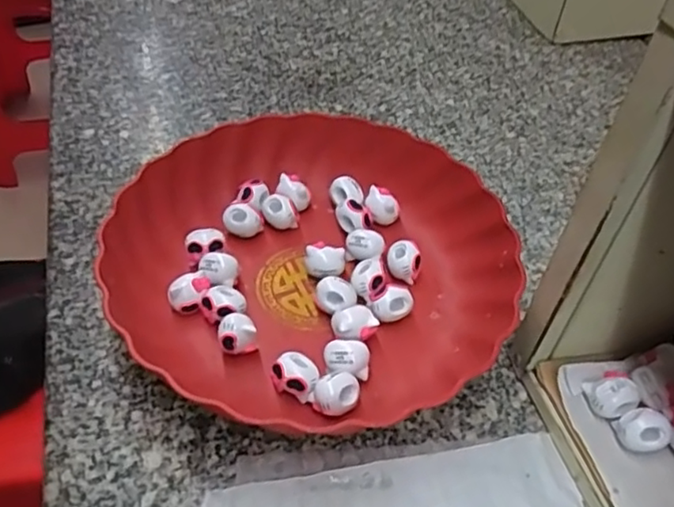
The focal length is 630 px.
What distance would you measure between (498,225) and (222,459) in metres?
0.217

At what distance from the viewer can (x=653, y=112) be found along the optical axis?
234 millimetres

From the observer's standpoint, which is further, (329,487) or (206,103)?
(206,103)

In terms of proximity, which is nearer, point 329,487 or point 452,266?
point 329,487

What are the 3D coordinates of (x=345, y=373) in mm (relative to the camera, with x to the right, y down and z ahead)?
(4, 64, 339)

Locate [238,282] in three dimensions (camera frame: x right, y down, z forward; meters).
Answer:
(-0.063, 0.018, 0.399)

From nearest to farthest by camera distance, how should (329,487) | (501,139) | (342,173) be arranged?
(329,487) < (342,173) < (501,139)

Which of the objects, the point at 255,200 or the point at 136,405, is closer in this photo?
the point at 136,405

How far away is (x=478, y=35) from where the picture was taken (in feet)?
2.217

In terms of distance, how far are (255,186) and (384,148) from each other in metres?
0.096

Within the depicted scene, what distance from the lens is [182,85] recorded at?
1.883 ft

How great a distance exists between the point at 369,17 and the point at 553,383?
1.581 ft

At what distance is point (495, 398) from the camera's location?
0.363 metres

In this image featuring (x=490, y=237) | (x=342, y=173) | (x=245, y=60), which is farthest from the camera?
(x=245, y=60)

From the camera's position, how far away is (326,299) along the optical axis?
380 mm

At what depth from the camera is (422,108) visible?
568 mm

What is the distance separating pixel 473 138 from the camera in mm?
541

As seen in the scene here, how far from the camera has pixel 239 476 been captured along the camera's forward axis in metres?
0.321

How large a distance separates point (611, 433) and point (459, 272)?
13.6 cm

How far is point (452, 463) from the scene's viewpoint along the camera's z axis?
1.068 feet

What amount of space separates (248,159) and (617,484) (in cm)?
30.5

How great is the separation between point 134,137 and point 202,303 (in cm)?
20.4

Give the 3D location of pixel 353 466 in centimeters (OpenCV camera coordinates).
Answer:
(0.8, 11.0, 32.5)
